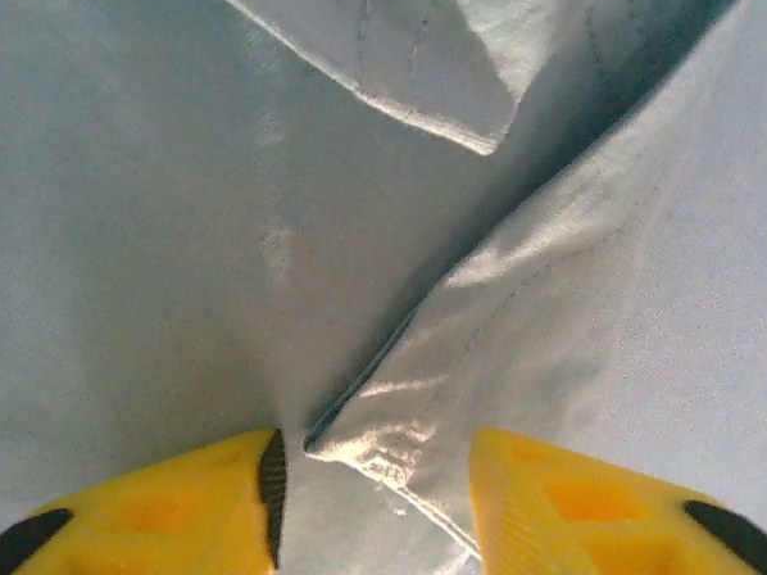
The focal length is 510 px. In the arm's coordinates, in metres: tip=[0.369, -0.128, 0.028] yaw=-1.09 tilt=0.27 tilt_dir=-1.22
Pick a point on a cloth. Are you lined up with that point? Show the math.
Cloth: at (604, 330)
Going straight down, the gripper lands at: (372, 444)
Gap right in the image ~ 0.049 m
Gap up in the image ~ 0.015 m
Image right, in the arm's axes = (cos(yaw), sin(yaw)) = (cos(-1.09), sin(-1.09)) = (0.462, -0.887)
Image up, in the arm's axes = (-sin(yaw), cos(yaw)) = (0.887, 0.462)
Move = gap right * image right + gap up * image up = 0.049 * (0.462, -0.887) + 0.015 * (0.887, 0.462) = (0.036, -0.037) m
Goal = tip + move = (0.369, -0.128) + (0.036, -0.037) = (0.405, -0.165) m
Length of the move = sqrt(0.036**2 + (-0.037)**2) = 0.052 m
Lined up (within 0.02 m)? 0.052 >= 0.02, so no
